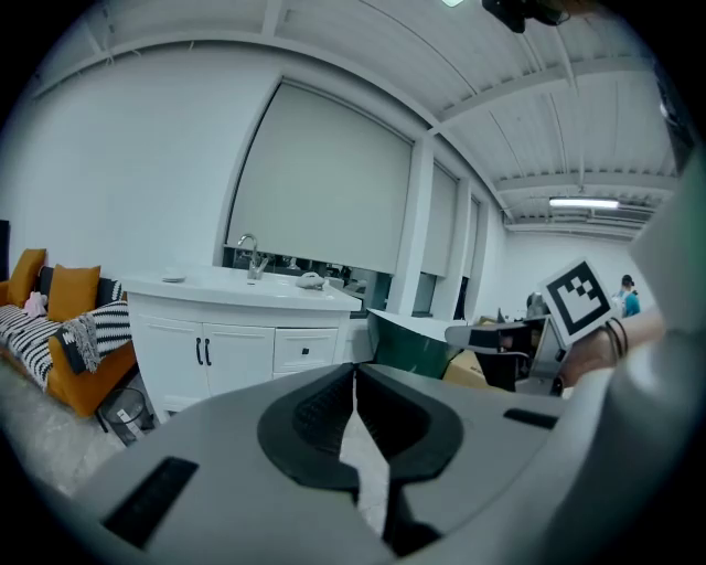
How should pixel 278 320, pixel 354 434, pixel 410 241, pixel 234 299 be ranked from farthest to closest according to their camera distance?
pixel 410 241 > pixel 354 434 > pixel 278 320 > pixel 234 299

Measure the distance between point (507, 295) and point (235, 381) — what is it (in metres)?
5.510

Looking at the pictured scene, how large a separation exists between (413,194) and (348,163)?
2.586 ft

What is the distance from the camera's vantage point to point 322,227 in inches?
53.57

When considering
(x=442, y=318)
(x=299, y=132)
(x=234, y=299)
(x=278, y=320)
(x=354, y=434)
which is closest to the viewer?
(x=234, y=299)

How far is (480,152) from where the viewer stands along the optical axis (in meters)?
1.732

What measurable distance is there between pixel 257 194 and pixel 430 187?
5.882 ft

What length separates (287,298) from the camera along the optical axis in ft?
2.057

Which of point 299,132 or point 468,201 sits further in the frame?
point 468,201

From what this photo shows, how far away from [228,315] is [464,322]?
10.138 ft

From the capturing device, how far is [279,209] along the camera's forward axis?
1175 mm

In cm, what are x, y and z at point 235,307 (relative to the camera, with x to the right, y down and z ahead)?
(-45.8, 9.8, 56.9)

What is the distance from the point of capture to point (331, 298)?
29.32 inches

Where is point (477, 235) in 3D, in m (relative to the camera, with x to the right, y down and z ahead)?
(2.335, -0.883, 2.658)

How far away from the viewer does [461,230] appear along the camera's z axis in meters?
2.158

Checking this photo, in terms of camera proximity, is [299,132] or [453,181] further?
[453,181]

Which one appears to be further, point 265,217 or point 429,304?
point 429,304

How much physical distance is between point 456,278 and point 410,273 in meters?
1.012

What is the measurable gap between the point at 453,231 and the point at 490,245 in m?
1.155

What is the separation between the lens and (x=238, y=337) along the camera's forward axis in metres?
0.588

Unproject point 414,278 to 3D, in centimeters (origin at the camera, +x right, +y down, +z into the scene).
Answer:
(65.0, -4.0, 170.9)

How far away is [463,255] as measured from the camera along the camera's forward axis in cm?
213.9

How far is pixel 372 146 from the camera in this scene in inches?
56.79
